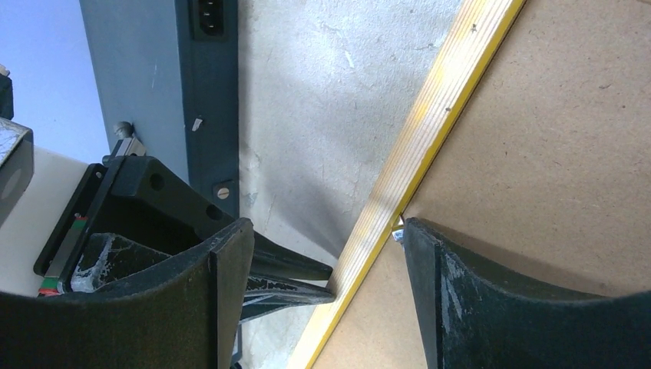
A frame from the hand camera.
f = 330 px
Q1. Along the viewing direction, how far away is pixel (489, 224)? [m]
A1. Roughly 0.13 m from the viewpoint.

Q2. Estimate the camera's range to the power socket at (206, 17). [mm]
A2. I'd say 215 mm.

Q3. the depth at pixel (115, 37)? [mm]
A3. 309 mm, roughly.

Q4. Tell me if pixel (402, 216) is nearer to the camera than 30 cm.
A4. Yep

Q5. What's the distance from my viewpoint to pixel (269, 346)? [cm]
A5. That's 33 cm.

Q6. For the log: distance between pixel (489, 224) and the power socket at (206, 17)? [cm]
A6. Looks like 21 cm.

